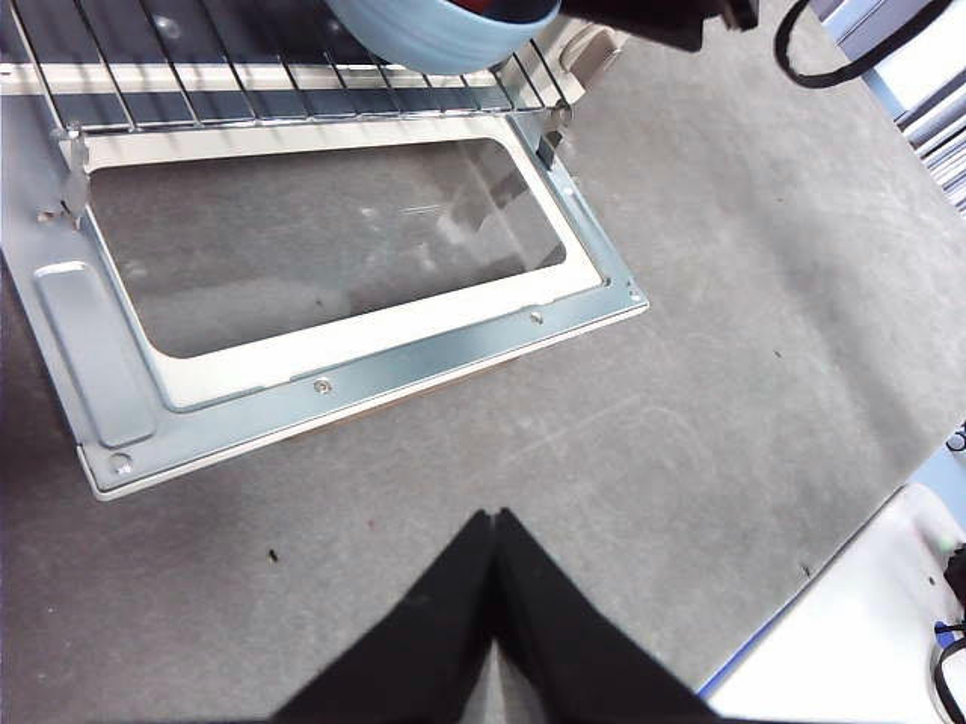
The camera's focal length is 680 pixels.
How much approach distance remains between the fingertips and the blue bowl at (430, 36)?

22.1 cm ahead.

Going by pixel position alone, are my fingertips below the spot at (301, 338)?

Yes.

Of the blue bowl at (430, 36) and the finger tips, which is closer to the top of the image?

The blue bowl at (430, 36) is closer to the top edge than the finger tips.

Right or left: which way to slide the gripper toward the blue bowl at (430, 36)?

Left.

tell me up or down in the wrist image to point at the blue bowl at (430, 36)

Go up.

